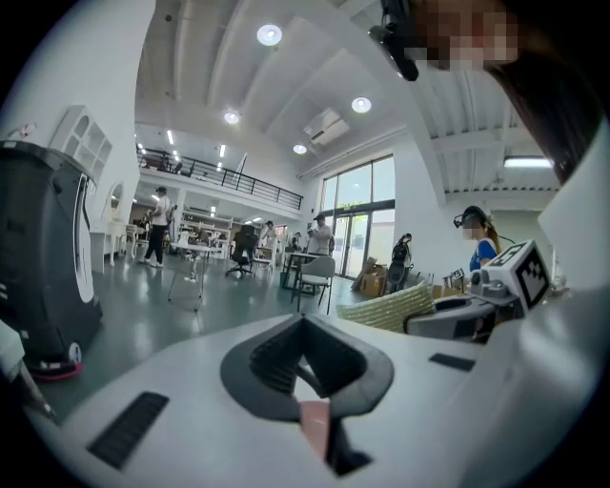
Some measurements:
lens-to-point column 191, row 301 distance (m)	1.35
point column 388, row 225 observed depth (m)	3.98
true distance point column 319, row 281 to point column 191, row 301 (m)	1.62
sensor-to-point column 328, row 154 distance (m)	5.45
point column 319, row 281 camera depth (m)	1.88
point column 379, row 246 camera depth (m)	4.12
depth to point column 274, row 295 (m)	2.20
